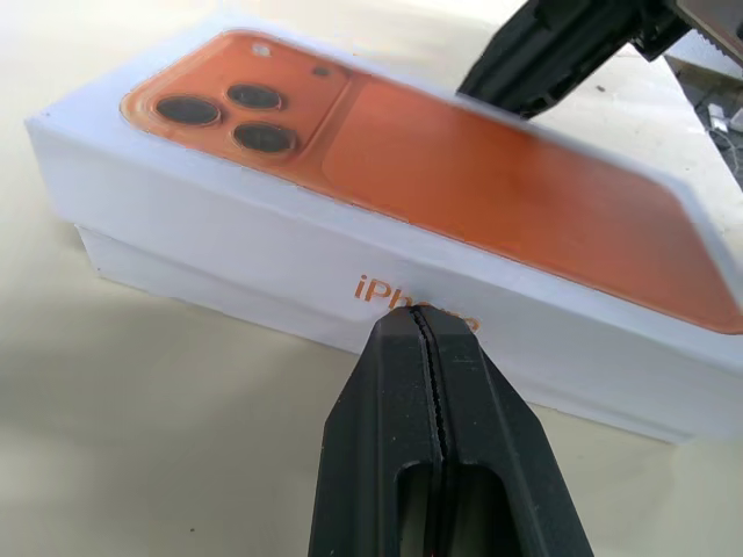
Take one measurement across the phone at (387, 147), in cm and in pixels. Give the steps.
Physical size ≈ 15.6 cm
Opposite edges: (165, 69), (712, 261)
Size in pixels = sqrt((712 - 165)^2 + (261 - 69)^2) = 580 px
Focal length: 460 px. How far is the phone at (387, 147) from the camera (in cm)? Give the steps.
Depth = focal length * physical size / size in pixels = 460 * 15.6 / 580 = 12.4 cm
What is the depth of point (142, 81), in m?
0.110
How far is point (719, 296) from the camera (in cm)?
11.3
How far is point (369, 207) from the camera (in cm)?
9.8
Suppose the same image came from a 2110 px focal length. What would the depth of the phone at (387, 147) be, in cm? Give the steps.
Depth = focal length * physical size / size in pixels = 2110 * 15.6 / 580 = 56.8 cm
